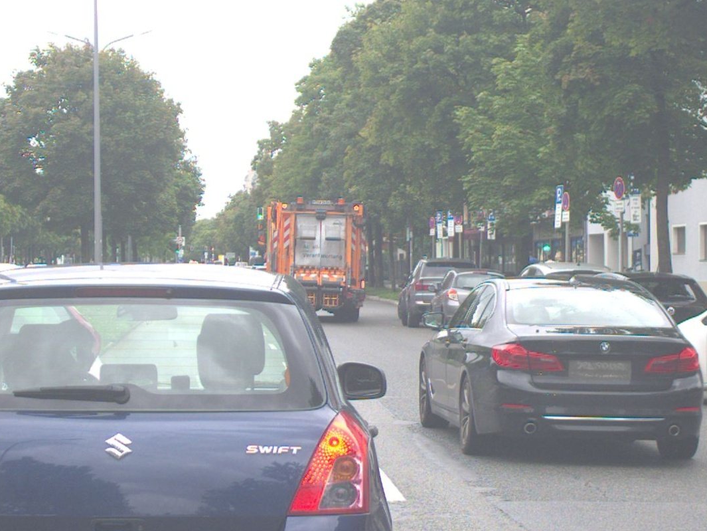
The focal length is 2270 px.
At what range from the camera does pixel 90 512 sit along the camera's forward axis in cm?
663

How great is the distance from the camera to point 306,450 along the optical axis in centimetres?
678

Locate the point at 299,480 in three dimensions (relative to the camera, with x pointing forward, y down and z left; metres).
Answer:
(6.75, 0.63, 0.16)

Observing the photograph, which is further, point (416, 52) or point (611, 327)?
point (416, 52)

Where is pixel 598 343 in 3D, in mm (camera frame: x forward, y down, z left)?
(16544, 560, -1769)

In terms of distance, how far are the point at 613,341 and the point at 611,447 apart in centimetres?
84

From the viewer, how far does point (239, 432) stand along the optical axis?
6668 mm

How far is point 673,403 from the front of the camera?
661 inches

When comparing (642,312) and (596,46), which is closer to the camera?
(642,312)

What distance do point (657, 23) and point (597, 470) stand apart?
66.1ft

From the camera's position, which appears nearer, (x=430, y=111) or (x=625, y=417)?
(x=625, y=417)

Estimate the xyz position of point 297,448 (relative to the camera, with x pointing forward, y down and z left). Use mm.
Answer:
(6805, 543, 166)

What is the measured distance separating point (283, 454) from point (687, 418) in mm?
10359

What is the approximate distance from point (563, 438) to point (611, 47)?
24.0 metres

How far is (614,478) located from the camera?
1658 cm

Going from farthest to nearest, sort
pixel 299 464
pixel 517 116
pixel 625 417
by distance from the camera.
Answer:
1. pixel 517 116
2. pixel 625 417
3. pixel 299 464

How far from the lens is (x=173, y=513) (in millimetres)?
6701

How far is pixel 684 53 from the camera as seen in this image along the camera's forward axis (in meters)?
41.5

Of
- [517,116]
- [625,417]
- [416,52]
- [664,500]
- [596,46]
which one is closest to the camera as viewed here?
[664,500]

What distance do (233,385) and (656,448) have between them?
1006 cm

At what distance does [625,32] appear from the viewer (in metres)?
40.8

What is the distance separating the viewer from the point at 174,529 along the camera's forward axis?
666 cm

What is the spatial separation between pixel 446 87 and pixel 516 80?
343 cm
